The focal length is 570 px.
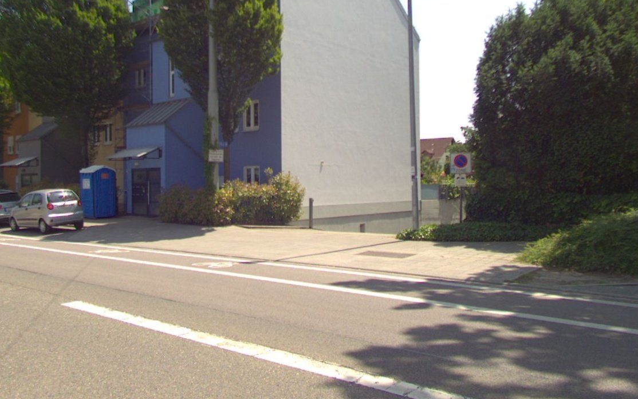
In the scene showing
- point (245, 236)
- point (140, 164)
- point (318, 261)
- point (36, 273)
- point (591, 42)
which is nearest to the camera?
point (36, 273)

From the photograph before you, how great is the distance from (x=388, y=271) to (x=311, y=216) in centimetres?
1397

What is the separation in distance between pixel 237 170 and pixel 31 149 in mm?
14407

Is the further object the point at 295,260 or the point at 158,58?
the point at 158,58

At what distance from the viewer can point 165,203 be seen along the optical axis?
69.7ft

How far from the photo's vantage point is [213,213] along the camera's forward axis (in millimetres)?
19584

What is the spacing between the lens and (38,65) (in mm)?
23947

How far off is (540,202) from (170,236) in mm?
10809

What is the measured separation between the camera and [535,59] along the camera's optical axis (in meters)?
14.8

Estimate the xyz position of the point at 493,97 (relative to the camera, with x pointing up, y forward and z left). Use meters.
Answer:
(2.57, 15.01, -4.47)

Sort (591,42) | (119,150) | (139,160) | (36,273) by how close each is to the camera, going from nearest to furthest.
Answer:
(36,273)
(591,42)
(139,160)
(119,150)

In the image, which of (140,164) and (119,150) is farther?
(119,150)

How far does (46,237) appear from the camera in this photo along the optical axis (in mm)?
19131

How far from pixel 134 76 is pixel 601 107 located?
22.5 metres

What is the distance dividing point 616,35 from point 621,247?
248 inches

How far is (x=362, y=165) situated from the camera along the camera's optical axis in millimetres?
27468

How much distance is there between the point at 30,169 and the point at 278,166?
1679 centimetres

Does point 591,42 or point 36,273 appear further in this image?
point 591,42

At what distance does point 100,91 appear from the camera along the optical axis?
2559 centimetres

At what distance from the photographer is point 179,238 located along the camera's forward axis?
17321 mm

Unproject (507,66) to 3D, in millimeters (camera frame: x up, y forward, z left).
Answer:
(3508, 15716, -5056)

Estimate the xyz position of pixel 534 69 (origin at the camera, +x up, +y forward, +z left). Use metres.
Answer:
(3.19, 14.72, -5.39)

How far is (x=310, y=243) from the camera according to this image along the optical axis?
15.3 metres
